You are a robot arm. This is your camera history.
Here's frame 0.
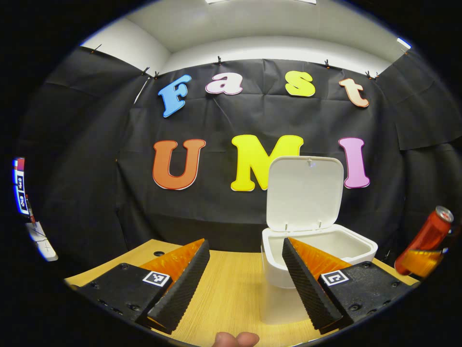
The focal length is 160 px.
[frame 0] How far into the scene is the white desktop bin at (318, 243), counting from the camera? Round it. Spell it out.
thirty centimetres
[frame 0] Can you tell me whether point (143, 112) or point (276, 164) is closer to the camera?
point (276, 164)
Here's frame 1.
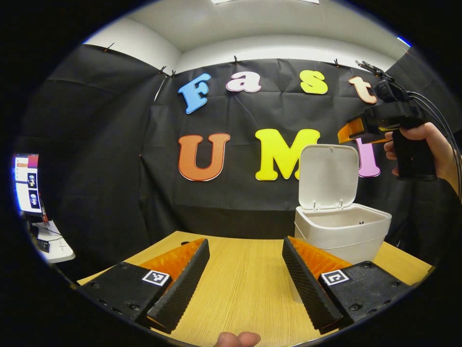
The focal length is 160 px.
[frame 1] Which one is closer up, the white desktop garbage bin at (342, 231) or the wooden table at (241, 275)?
the white desktop garbage bin
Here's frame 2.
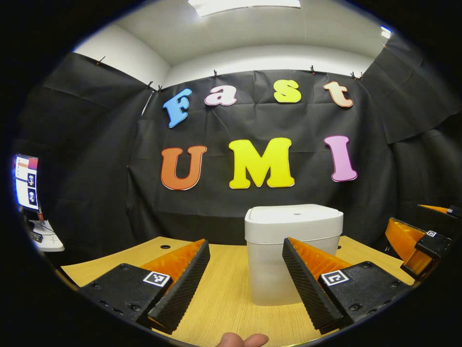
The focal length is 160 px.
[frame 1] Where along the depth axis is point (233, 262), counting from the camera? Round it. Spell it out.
forty-nine centimetres
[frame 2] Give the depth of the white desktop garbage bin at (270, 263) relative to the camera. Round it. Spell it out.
twenty-three centimetres
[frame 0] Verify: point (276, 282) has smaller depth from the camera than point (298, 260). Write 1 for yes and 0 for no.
0
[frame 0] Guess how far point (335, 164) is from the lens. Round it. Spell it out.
thirty-two centimetres
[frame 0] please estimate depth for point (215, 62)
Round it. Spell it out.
eighty-six centimetres
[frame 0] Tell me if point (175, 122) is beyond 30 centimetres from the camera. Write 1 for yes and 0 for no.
1
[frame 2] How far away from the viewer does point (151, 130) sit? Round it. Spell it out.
one hundred two centimetres
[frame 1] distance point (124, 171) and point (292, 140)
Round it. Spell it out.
one hundred centimetres
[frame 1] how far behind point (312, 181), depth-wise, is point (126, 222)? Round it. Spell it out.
thirty-four centimetres
